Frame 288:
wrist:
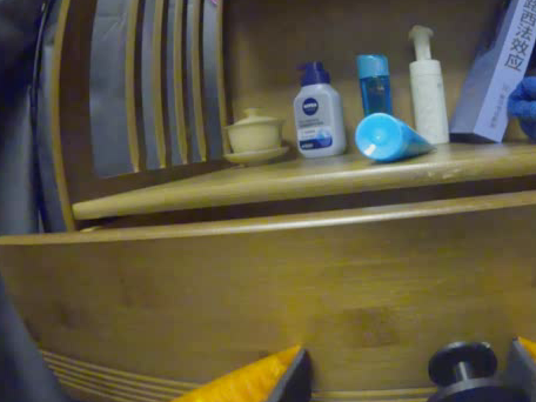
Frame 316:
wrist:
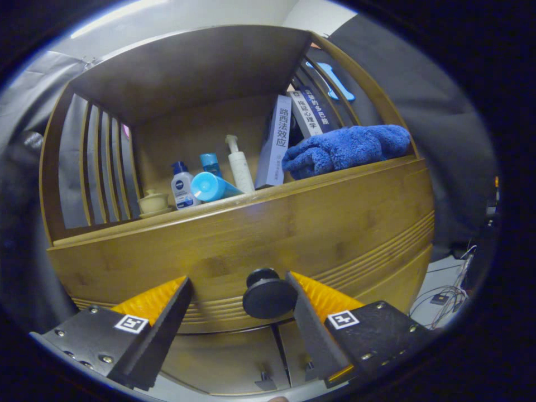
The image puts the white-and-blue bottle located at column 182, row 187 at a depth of 398 mm.
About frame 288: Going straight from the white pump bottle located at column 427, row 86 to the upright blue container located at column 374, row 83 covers 74 mm.
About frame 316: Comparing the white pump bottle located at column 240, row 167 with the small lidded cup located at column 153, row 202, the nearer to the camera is the small lidded cup.
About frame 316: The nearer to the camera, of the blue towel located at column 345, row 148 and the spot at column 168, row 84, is the blue towel located at column 345, row 148.
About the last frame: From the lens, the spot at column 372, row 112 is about 680 mm away.
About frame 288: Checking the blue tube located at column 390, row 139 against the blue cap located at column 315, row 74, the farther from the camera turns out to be the blue cap.
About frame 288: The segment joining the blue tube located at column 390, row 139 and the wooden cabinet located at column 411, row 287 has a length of 120 mm.
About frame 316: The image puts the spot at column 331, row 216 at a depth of 160 mm.
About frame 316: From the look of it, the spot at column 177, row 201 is 401 mm from the camera.
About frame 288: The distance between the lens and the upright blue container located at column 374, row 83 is 461 mm.
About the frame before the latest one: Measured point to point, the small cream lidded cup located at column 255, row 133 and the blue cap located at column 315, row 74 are 116 mm apart.
